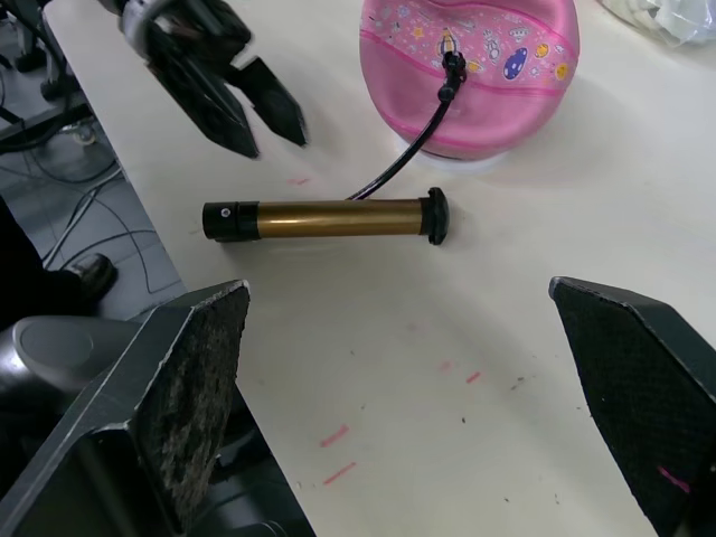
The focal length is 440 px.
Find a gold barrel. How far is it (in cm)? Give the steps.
Location: (369, 217)
Endpoints: (257, 220), (420, 216)
Span in the image = √((420 - 257)² + (220 - 216)²) = 163 px
Actual span ≈ 12.7 cm
Depth = focal length × actual span / span in the image = 440 × 12.7 / 163 = 34.3 cm
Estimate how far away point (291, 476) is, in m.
0.27
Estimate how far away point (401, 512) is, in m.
0.25
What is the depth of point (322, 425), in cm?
28.1
